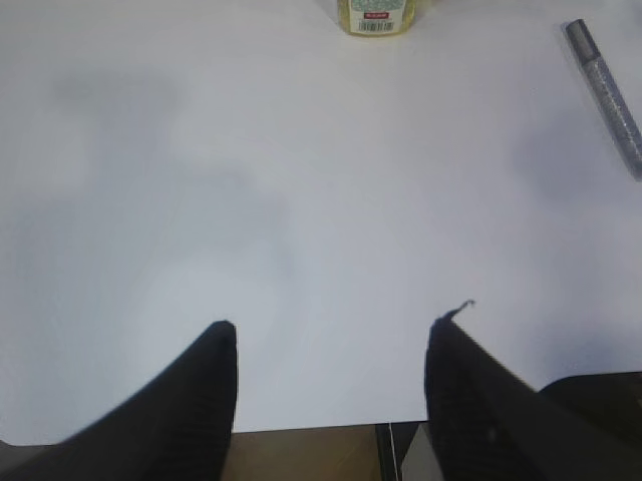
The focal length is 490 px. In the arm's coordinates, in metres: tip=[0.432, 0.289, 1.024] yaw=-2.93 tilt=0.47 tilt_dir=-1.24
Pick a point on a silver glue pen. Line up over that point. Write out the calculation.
Silver glue pen: at (607, 95)
Spot straight below the gripper: (347, 300)
Gap right in the image ≈ 0.194 m
Gap up in the image ≈ 0.154 m
Image right, in the arm's axes = (cos(yaw), sin(yaw)) = (cos(-2.93), sin(-2.93)) = (-0.978, -0.210)
Image up, in the arm's axes = (-sin(yaw), cos(yaw)) = (0.210, -0.978)
Move = gap right · image right + gap up · image up = 0.194 · (-0.978, -0.210) + 0.154 · (0.210, -0.978) = (-0.157, -0.191) m
New position = tip + move = (0.432, 0.289) + (-0.157, -0.191) = (0.275, 0.098) m
Length of the move = √((-0.157)² + (-0.191)²) = 0.247 m
Lined up before moving (within 0.02 m)? 0.247 ≥ 0.02, so no
